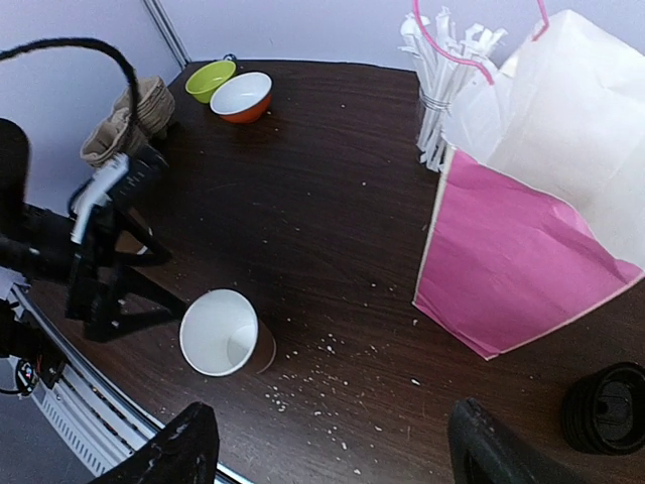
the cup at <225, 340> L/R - left
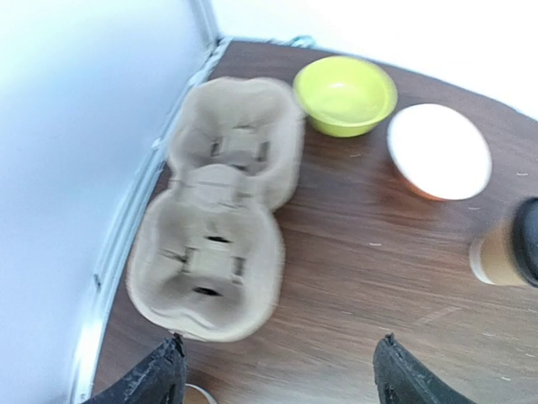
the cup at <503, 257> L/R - right
